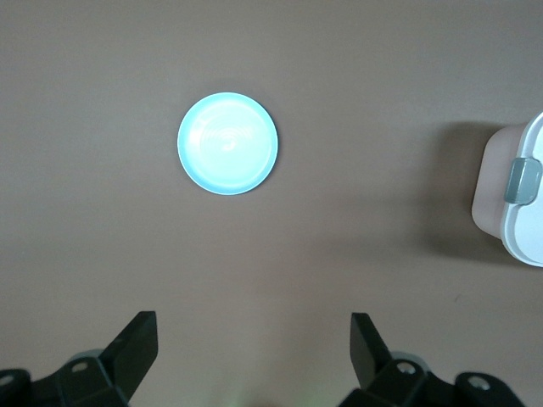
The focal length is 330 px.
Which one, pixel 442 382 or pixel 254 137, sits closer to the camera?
pixel 442 382

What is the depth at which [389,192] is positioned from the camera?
0.622 meters

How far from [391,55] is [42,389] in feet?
2.129

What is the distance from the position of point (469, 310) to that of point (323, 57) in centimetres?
56.8

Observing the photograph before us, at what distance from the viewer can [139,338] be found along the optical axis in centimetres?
13.1

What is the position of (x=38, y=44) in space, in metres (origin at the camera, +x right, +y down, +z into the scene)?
(-0.434, -0.300, 0.601)

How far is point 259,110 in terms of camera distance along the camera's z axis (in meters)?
0.596

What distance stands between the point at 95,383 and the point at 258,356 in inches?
25.24

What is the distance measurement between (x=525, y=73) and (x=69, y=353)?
41.31 inches

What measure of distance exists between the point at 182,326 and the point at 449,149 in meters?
0.628

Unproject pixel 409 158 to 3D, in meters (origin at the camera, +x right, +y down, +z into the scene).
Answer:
(0.252, -0.090, 0.611)

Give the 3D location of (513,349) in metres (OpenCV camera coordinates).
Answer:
(0.486, 0.289, 0.661)

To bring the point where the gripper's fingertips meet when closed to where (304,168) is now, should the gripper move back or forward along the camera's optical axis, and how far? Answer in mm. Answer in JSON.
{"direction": "forward", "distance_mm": 456}

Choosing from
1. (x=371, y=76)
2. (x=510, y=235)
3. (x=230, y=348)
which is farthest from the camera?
(x=230, y=348)

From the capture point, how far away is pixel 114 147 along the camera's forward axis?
2.051 ft

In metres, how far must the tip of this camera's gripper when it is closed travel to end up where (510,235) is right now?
0.469

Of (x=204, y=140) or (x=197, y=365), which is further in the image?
(x=197, y=365)

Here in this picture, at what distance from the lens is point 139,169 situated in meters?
0.630

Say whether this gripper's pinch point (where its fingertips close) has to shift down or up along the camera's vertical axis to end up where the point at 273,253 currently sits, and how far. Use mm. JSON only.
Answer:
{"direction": "down", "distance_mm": 28}

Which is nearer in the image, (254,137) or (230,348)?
(254,137)

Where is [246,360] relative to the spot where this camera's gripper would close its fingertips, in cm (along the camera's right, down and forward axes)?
(-4.8, 25.9, 52.0)

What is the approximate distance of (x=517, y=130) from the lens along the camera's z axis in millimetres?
511

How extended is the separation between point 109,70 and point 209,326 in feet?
1.747

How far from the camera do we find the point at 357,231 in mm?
635

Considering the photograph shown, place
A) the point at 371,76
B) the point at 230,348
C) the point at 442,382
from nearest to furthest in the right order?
the point at 442,382
the point at 371,76
the point at 230,348

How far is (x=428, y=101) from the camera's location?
0.594 m

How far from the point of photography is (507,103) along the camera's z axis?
1.937ft
